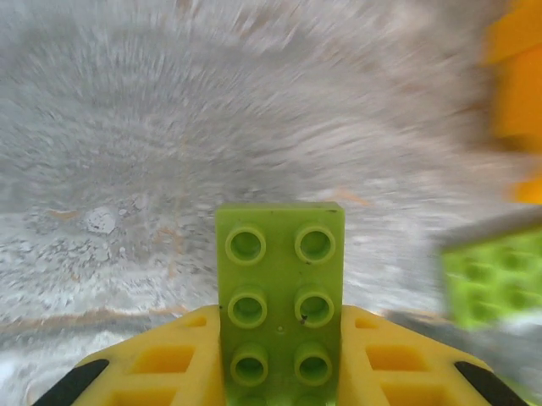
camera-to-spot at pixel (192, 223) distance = 5.0 inches
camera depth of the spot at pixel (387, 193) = 5.1 inches
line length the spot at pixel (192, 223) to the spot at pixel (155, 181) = 0.8 inches
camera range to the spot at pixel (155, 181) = 4.9 inches
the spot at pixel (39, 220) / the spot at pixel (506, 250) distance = 7.0 inches
